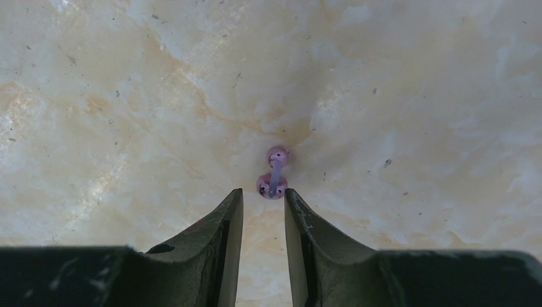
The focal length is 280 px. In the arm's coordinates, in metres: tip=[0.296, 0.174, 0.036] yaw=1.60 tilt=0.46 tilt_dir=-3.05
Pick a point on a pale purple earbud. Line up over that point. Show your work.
Pale purple earbud: at (273, 184)
Spot straight below the gripper: (265, 177)
Offset right in the image ≈ 0.005 m
Offset up in the image ≈ -0.003 m
Image right, in the arm's axes = (cos(yaw), sin(yaw)) = (cos(1.60), sin(1.60)) = (-0.029, 1.000)
Image up, in the arm's axes = (-sin(yaw), cos(yaw)) = (-1.000, -0.029)
Move = offset right × image right + offset up × image up = 0.005 × (-0.029, 1.000) + (-0.003) × (-1.000, -0.029) = (0.003, 0.005) m
Goal = tip + move = (0.296, 0.174) + (0.003, 0.005) = (0.299, 0.179) m
Length of the move = √(0.003² + 0.005²) = 0.006 m
Lined up before the move (within 0.02 m)? 0.006 < 0.02, so yes
